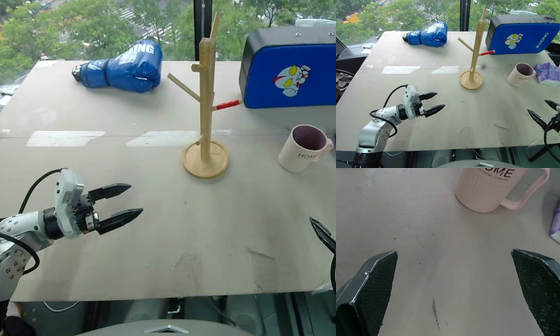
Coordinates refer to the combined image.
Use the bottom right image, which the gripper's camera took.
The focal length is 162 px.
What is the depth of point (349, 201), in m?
0.197
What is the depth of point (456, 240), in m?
0.195
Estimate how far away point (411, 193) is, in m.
0.223
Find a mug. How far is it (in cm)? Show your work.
Position in the image: (495, 173)
Opposite edges: (459, 175), (548, 175)
Size in pixels = 548 - 459 = 89 px
Physical size ≈ 10.5 cm
Distance = focal length × physical size / size in pixels = 162 × 10.5 / 89 = 19.1 cm
